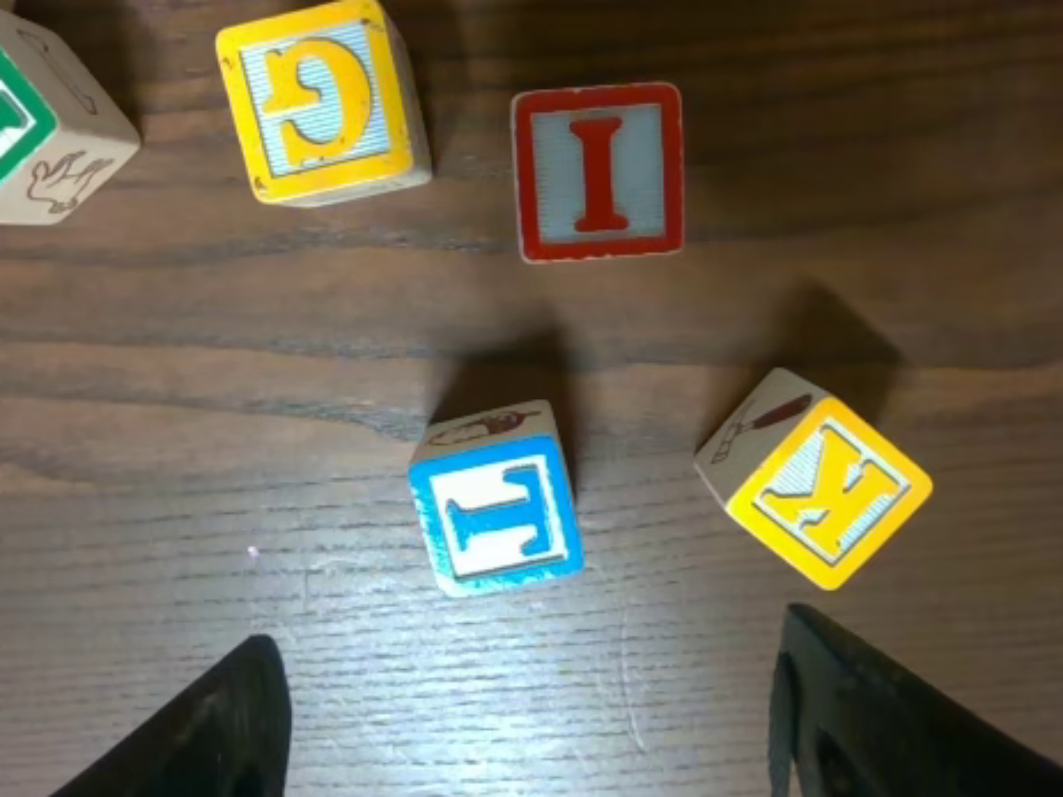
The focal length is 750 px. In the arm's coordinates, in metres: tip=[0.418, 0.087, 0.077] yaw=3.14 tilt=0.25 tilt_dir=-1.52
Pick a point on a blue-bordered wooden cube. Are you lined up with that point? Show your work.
Blue-bordered wooden cube: at (487, 469)
Going straight down, the gripper lands at: (514, 535)
Offset right in the image ~ -0.005 m
Offset up in the image ~ 0.014 m
Image right, in the arm's axes = (cos(yaw), sin(yaw)) = (cos(3.14), sin(3.14)) = (-1.000, 0.002)
Image up, in the arm's axes = (-sin(yaw), cos(yaw)) = (-0.002, -1.000)
Move = offset right * image right + offset up * image up = -0.005 * (-1.000, 0.002) + 0.014 * (-0.002, -1.000) = (0.005, -0.014) m
Goal = tip + move = (0.418, 0.087) + (0.005, -0.014) = (0.423, 0.073) m
Length of the move = sqrt(0.005**2 + (-0.014)**2) = 0.015 m
Lined up (within 0.02 m)? 0.015 < 0.02, so yes
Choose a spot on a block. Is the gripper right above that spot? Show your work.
Block: at (809, 478)
Going straight down, the gripper lands at: (514, 535)
Offset right in the image ~ 0.058 m
Offset up in the image ~ 0.012 m
Image right, in the arm's axes = (cos(yaw), sin(yaw)) = (cos(3.14), sin(3.14)) = (-1.000, 0.002)
Image up, in the arm's axes = (-sin(yaw), cos(yaw)) = (-0.002, -1.000)
Move = offset right * image right + offset up * image up = 0.058 * (-1.000, 0.002) + 0.012 * (-0.002, -1.000) = (-0.058, -0.012) m
Goal = tip + move = (0.418, 0.087) + (-0.058, -0.012) = (0.360, 0.075) m
Length of the move = sqrt((-0.058)**2 + (-0.012)**2) = 0.059 m
Lined up (within 0.02 m)? 0.059 >= 0.02, so no
